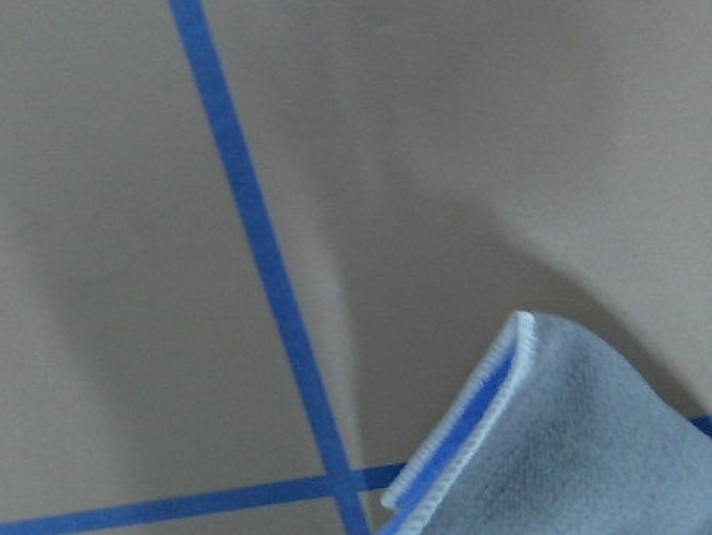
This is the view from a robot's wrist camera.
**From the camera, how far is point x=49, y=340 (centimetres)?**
25.4 centimetres

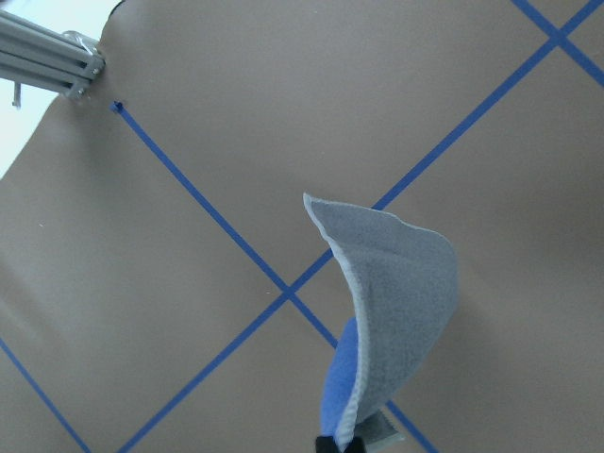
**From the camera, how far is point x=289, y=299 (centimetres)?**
52.6 centimetres

